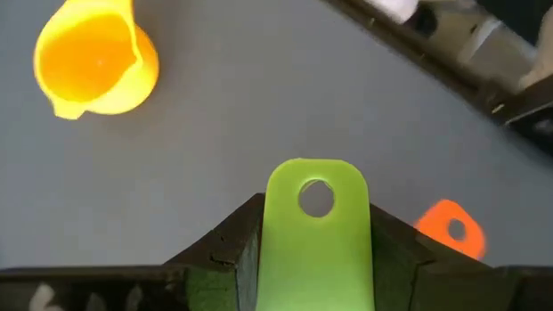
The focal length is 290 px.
Prompt: The point at <342, 135> or the point at <153, 24>, farther from camera? Answer in a sentence.
Response: The point at <153, 24> is farther.

Prompt: Distance of the point at <153, 24> relative to the point at <439, 142>? A rough figure will do. Tell me briefly.
Response: Looks like 0.20 m.

Prompt: Is the separation between the point at <261, 186> and the camera under 0.1 m? Answer yes or no.
Response: No

Prompt: what is distance of the point at <361, 126> to the camera
A rough figure will do. Tell me briefly.
Response: About 0.17 m from the camera.

Prompt: What's the range from the camera to the point at <439, 142>? A rough figure will do. Answer in a sentence.
Response: The camera is 0.16 m from the point at <439, 142>.

Prompt: What distance is the point at <223, 95> from the camera at? A rough figure will do. Answer in a sentence.
Response: The point at <223, 95> sits about 0.19 m away.

Prompt: Tell me the distance between the point at <342, 135> and the point at <261, 186>. A rough figure will do. Tell me briefly.
Response: Roughly 0.06 m in a straight line.

Prompt: What depth would a depth sensor at the camera report for the point at <390, 235>? A rough figure will do. Tell me briefly.
Response: Around 0.07 m.

